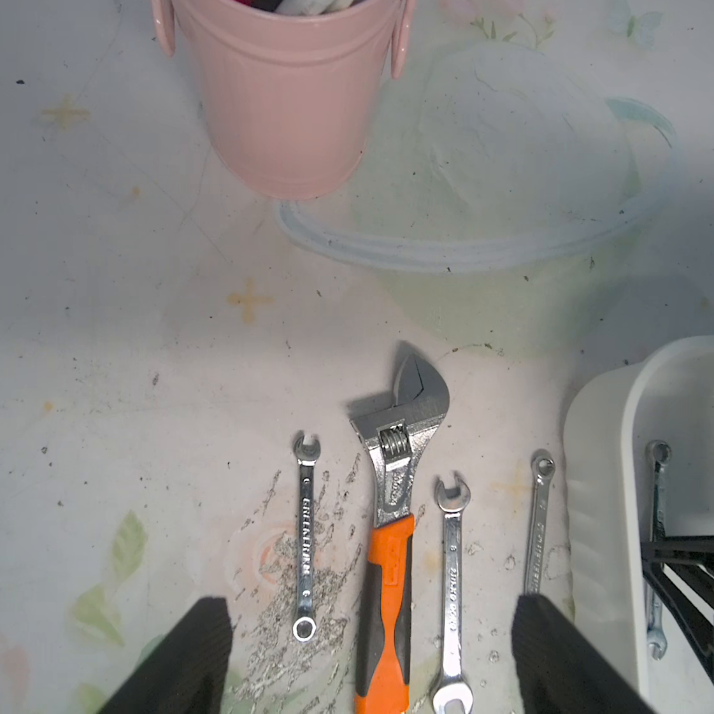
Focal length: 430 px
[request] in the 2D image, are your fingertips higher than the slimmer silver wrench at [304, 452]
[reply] No.
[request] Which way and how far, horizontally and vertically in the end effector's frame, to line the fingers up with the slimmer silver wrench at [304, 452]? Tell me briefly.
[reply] Move 36 mm left and 62 mm down.
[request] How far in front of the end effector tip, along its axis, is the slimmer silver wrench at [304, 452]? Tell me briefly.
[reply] 127 mm more.
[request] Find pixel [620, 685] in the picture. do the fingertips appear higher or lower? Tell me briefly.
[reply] In the picture, the fingertips appear higher than pixel [620, 685].
